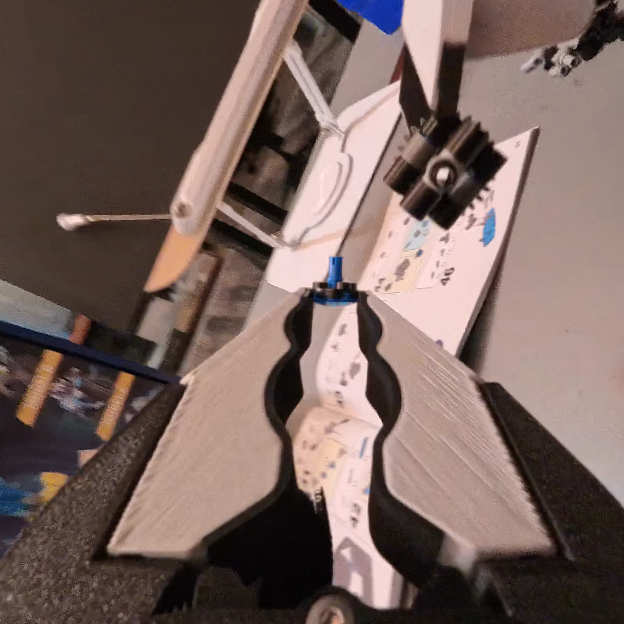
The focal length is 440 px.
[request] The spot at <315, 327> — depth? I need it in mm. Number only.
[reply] 385
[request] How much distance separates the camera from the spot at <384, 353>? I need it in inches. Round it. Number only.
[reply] 4
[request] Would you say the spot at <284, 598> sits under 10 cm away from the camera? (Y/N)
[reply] N
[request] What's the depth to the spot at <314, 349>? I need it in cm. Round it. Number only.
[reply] 37
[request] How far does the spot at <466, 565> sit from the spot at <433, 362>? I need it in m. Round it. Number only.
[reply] 0.05
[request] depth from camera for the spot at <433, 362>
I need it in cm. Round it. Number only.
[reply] 10
